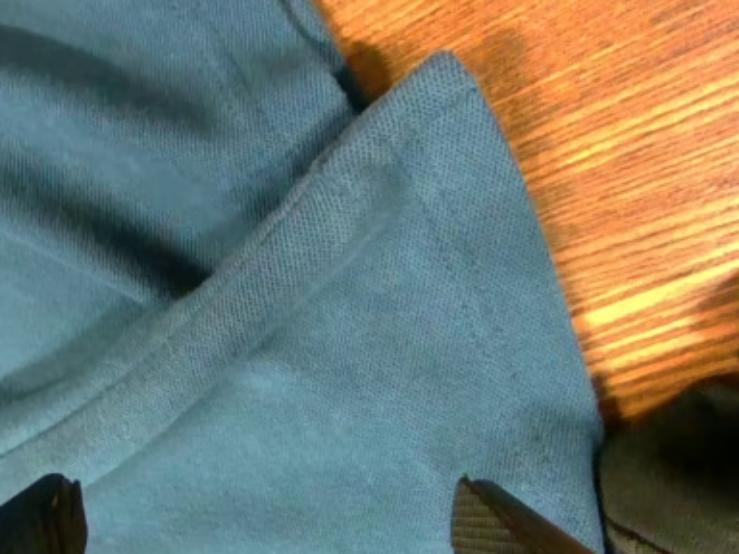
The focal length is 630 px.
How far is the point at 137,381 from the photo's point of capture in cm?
17.7

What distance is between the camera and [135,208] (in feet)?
0.56

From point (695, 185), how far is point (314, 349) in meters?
0.10

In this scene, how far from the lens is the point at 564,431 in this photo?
16.9 cm

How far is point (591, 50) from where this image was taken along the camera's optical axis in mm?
143

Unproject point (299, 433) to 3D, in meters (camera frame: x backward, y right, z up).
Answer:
(-0.185, -0.021, -0.047)

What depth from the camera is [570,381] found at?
0.17m

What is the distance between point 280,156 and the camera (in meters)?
0.16

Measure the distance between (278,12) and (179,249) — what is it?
0.225 ft

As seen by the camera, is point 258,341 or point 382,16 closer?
point 382,16

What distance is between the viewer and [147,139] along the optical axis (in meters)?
0.16

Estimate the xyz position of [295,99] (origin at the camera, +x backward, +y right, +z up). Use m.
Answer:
(-0.155, -0.019, 0.044)

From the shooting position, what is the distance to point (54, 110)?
0.541 feet

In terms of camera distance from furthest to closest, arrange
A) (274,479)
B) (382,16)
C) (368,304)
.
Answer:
(274,479)
(368,304)
(382,16)

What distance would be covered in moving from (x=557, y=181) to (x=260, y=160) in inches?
2.84

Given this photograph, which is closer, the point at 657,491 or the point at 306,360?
the point at 657,491

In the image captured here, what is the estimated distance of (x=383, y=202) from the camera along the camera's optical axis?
15.1 centimetres

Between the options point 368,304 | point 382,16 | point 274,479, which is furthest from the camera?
point 274,479

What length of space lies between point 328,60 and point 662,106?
0.243 ft

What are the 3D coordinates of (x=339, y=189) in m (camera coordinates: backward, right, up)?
(-0.146, -0.007, 0.020)

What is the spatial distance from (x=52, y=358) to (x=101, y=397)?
0.02m

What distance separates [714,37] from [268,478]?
159 millimetres
